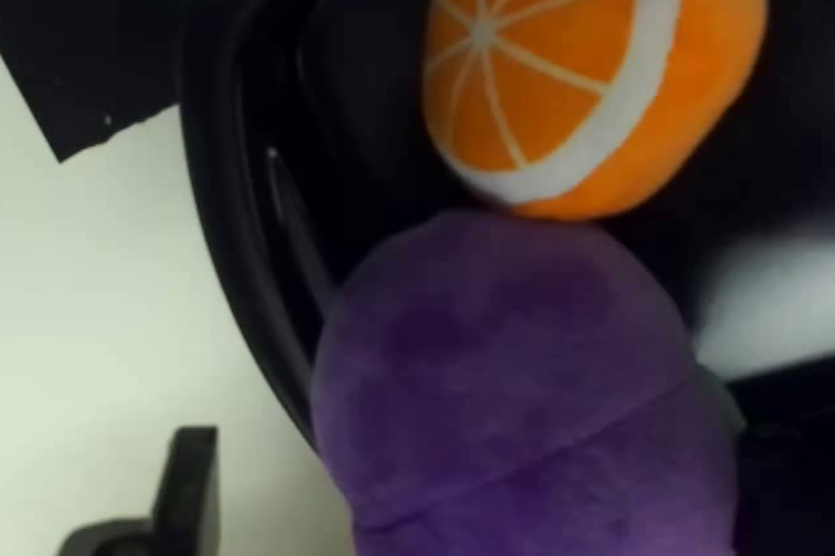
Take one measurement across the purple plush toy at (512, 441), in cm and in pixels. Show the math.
True size ≈ 6.9 cm
Edge pixels: (317, 441), (737, 441)
Apparent size = 737 - 317 = 420 px
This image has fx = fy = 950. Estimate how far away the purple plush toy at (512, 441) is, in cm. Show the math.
Distance from the camera = focal length · true size / apparent size = 950 · 6.9 / 420 = 15.6 cm
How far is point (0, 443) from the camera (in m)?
0.280
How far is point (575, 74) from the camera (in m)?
0.140
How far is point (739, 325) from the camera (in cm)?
19.6
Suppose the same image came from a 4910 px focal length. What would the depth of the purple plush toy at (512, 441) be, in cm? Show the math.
Distance from the camera = focal length · true size / apparent size = 4910 · 6.9 / 420 = 80.7 cm
